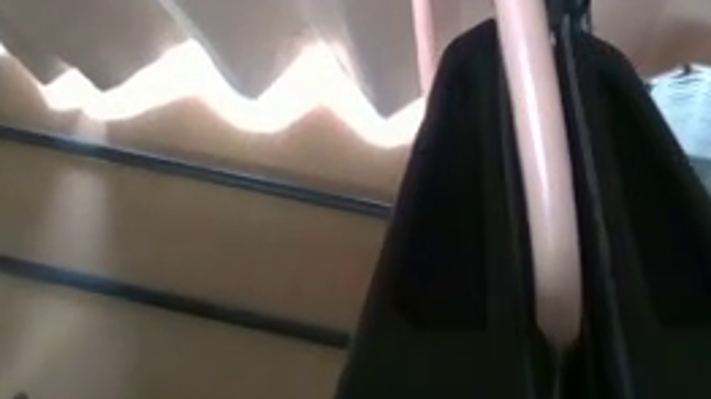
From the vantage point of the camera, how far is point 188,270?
1049 mm

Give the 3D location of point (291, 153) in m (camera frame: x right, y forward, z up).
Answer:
(-0.073, 1.057, 0.056)

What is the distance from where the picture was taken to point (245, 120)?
1064 millimetres

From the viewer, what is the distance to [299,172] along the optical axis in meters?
1.052

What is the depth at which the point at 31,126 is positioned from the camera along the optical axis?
1099 mm

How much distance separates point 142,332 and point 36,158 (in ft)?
0.802

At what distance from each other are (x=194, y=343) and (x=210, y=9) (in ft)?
1.296

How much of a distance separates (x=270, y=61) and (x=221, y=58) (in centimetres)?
6.0

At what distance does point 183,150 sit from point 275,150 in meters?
0.108

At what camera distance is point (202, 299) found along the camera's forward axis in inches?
40.83

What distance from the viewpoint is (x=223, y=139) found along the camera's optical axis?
1.068m

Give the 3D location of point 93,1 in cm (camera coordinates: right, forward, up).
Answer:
(-24.1, 83.8, 18.5)

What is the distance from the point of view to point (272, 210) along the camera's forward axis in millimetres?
1051

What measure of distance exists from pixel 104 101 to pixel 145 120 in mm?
54

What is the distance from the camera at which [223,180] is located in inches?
41.63

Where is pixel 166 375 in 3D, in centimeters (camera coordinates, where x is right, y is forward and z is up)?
(-20.3, 103.0, -19.0)

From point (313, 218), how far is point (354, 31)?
28.0 cm

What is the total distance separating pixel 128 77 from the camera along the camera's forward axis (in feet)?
3.367
